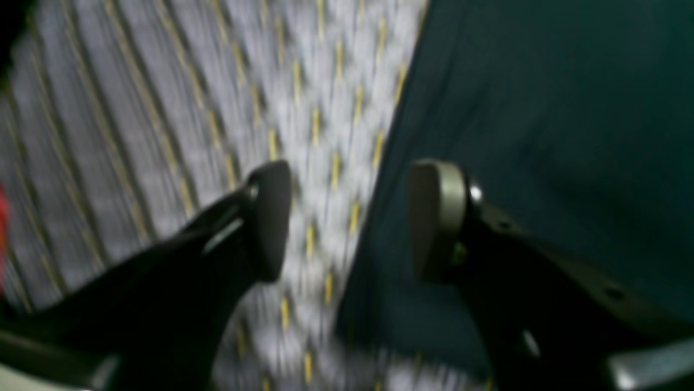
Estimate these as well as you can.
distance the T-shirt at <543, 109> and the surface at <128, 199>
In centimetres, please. Around 25 centimetres, point to point.
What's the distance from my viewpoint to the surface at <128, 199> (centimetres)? The surface at <128, 199> sits about 17 centimetres away.
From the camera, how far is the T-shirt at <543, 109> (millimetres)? Maybe 177 millimetres.
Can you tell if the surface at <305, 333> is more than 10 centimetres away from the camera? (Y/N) Y
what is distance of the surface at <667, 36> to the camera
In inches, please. About 7 inches from the camera.
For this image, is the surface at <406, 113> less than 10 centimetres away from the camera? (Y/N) N
